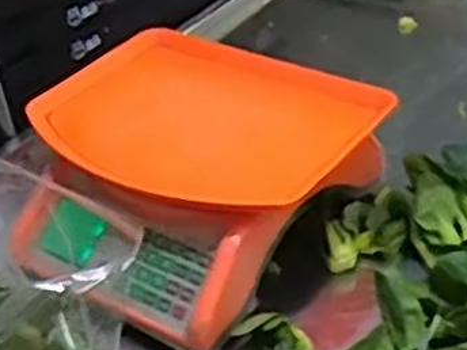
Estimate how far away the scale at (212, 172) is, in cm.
83.8
